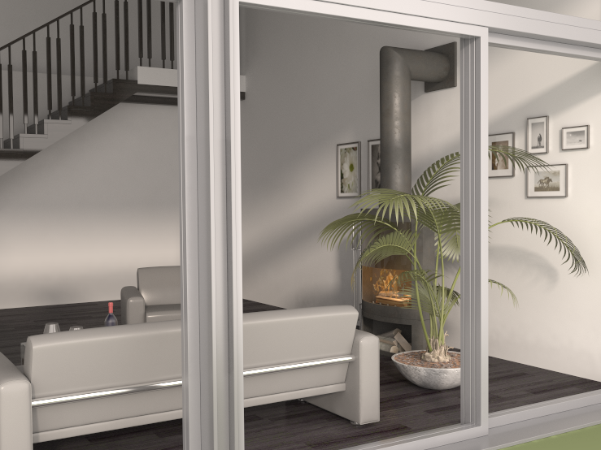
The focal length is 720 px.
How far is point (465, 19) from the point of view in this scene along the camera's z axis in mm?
3799

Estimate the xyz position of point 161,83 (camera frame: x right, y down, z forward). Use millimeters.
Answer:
(-1740, -1774, 8942)

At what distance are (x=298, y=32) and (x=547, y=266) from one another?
430 cm

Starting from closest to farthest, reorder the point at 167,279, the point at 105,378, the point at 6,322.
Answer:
1. the point at 105,378
2. the point at 167,279
3. the point at 6,322

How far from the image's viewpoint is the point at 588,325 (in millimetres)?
5292

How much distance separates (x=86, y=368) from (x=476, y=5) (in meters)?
2.69

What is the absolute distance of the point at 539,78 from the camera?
5.60m

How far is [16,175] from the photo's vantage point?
897 cm

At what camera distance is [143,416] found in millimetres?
3540

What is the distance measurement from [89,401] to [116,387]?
0.14m

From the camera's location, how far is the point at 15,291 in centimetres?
900

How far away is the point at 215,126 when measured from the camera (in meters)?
3.04

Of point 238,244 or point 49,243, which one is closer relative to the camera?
point 238,244

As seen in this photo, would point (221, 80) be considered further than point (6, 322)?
No

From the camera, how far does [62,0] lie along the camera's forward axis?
33.5 ft

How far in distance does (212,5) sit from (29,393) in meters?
1.86

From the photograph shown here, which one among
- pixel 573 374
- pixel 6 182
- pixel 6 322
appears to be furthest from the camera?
pixel 6 182

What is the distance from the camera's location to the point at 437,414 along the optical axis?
4410 mm

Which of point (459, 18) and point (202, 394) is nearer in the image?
point (202, 394)

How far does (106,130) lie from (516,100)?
5.75 metres

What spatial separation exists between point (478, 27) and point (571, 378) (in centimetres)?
279

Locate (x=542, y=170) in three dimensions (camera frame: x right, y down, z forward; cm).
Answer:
(184, -41, 558)

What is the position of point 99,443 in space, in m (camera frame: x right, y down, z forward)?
(-1.09, 1.19, 3.85)
